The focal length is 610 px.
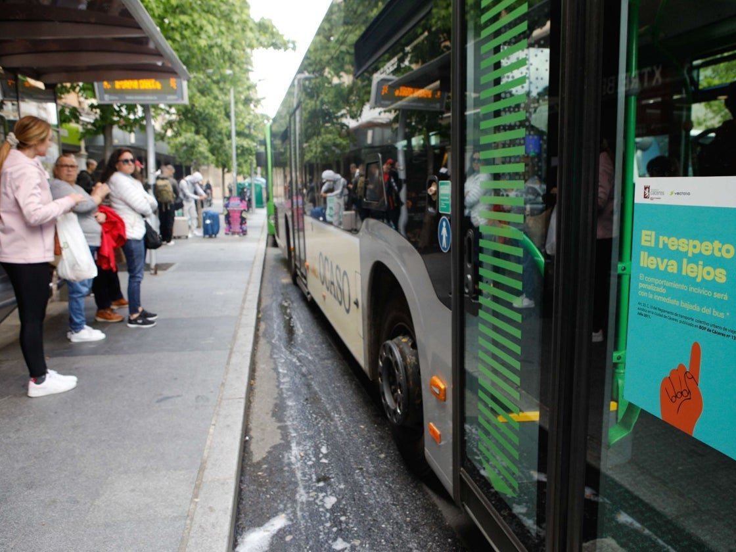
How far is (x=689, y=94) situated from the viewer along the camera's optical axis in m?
3.15

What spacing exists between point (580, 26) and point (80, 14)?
15.8ft

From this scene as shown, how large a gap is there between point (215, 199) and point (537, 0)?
6223 centimetres

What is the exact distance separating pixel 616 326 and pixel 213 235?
1845 cm

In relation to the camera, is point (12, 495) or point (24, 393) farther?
point (24, 393)

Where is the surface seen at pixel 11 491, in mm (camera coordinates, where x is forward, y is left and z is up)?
(3267, 1899, -1147)

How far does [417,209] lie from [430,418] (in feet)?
3.56

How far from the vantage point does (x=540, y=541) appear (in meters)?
2.08

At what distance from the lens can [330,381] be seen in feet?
18.8

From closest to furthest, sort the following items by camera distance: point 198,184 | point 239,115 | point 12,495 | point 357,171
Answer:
point 12,495 < point 357,171 < point 198,184 < point 239,115

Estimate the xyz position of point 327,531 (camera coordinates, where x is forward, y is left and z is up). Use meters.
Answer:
(3.23, 0.21, -1.35)

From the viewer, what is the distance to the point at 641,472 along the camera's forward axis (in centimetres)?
221

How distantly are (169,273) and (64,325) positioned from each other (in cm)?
417

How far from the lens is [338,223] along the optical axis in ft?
17.8

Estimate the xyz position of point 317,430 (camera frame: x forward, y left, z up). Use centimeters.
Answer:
(459, 38, -116)

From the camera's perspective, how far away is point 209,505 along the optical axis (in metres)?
3.18

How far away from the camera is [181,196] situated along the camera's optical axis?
18.7m

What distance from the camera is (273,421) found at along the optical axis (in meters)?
4.78

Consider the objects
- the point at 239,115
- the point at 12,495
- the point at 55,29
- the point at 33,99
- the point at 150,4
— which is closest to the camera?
the point at 12,495

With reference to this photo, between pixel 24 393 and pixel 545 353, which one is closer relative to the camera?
pixel 545 353

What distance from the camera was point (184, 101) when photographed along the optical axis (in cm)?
1017

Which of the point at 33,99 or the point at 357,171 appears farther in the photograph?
the point at 33,99

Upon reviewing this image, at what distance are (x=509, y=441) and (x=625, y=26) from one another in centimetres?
145
